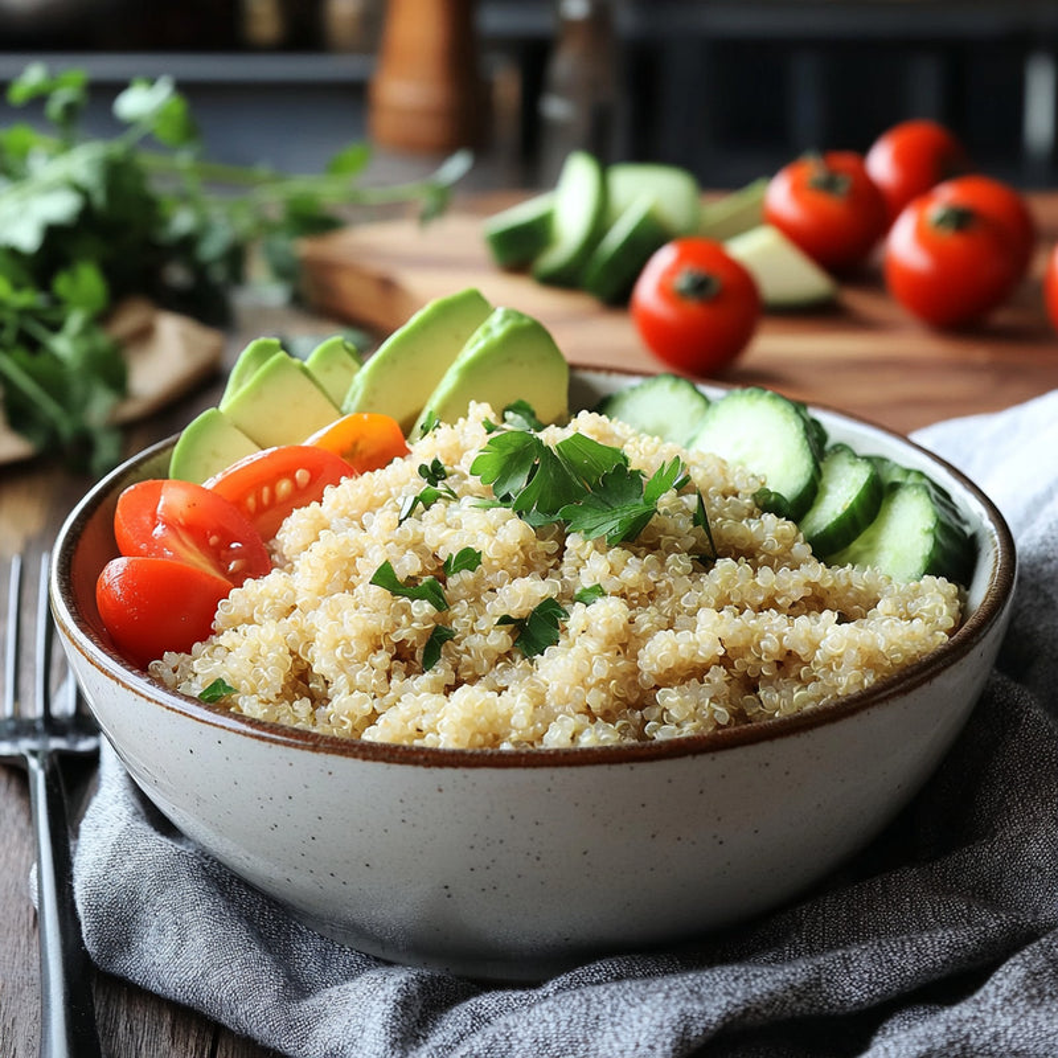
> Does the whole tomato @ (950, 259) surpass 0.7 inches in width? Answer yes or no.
yes
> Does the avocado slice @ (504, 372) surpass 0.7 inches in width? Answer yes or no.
yes
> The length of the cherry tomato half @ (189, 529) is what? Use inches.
1.2 inches
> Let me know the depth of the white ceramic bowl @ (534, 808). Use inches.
14.1 inches
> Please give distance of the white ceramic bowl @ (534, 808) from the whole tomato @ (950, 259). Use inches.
15.5 inches
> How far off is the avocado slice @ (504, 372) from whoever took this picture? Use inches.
18.5 inches
